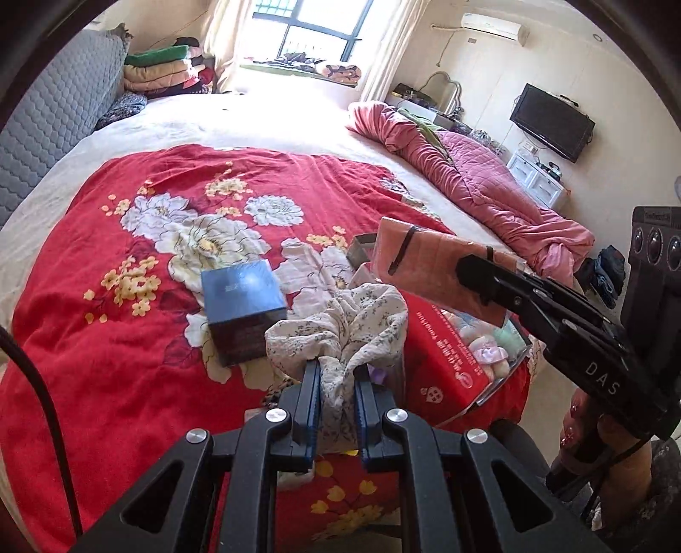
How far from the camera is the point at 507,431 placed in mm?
289

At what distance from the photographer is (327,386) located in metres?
0.106

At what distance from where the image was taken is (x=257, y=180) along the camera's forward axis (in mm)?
501

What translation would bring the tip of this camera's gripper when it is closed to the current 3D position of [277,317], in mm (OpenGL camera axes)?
(-56, 16, -105)

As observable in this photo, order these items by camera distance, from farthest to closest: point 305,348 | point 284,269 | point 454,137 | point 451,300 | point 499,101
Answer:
point 499,101, point 454,137, point 284,269, point 451,300, point 305,348

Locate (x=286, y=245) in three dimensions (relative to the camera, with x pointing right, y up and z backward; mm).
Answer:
(-75, 77, -373)

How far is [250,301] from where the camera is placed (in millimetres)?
228

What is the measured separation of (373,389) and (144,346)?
24.9 cm

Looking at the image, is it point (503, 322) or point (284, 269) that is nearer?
point (503, 322)

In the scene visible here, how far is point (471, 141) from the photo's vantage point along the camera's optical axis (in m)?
1.008

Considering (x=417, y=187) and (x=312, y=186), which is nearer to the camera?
(x=312, y=186)

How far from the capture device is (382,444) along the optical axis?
0.071 metres

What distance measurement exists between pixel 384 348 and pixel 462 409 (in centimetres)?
13.7

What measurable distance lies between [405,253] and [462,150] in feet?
3.819

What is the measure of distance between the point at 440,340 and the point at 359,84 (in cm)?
331.5

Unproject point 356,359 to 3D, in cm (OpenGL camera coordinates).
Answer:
(0.8, -2.6, -10.7)

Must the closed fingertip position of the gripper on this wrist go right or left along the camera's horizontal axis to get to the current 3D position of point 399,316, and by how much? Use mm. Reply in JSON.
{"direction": "right", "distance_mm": 30}

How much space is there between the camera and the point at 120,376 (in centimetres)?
18.3

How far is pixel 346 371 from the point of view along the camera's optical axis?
107 mm

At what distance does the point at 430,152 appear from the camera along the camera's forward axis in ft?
2.905

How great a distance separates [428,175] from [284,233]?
2.464ft

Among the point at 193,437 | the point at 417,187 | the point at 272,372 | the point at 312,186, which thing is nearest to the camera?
the point at 193,437

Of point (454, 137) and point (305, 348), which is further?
point (454, 137)

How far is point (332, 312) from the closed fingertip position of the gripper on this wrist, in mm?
28

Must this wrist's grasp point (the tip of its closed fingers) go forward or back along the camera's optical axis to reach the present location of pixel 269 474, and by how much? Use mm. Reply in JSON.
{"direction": "back", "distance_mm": 72}

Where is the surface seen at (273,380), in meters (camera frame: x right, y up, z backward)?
(-0.066, -0.085, -0.254)

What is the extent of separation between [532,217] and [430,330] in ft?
3.074
